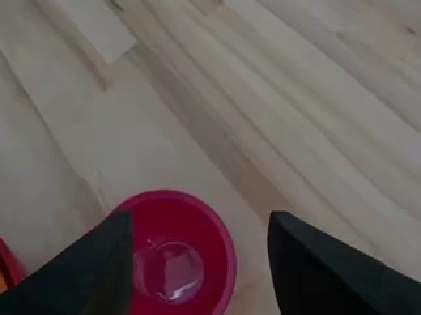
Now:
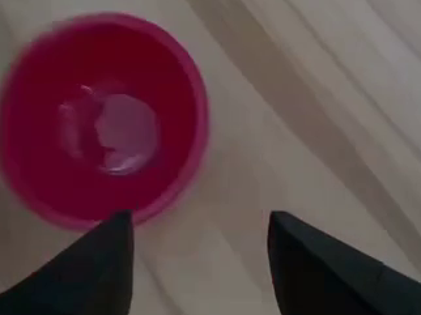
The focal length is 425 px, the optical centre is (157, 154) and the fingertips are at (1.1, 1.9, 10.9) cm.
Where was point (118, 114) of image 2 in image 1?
[171, 260]
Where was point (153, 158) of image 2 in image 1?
[200, 290]
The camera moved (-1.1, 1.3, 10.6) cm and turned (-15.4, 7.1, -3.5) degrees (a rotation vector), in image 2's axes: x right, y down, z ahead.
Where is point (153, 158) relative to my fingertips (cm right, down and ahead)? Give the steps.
Same point in image 1: (200, 290)
Lens distortion: small
Corrected for the turn = (200, 290) rotated by (15.4, -7.1, 3.5) degrees = (142, 172)
Shift in y = 172 - 158 = 14 px
Pixels from centre = 172 - 154 = 18 px
Depth = (focal length × move down - pixels from centre × move ahead) / shift = (425 × 1.3 - 18 × 10.6) / 14 = (552.5 - 190.8) / 14 = 361.7 / 14 = 25.8 cm
Right of the camera = (x - centre x) × depth / focal length = (153 - 157) × 25.8 / 425 = -0.2 cm
Down from the camera = (y - centre y) × depth / focal length = (158 - 154) × 25.8 / 425 = 0.2 cm
Offset = (right, down, depth) - fingertips = (-0.2, 0.2, 25.8) - (1.1, 1.9, 10.9) = (-1.3, -1.7, 14.9) cm
Between the fingers? no
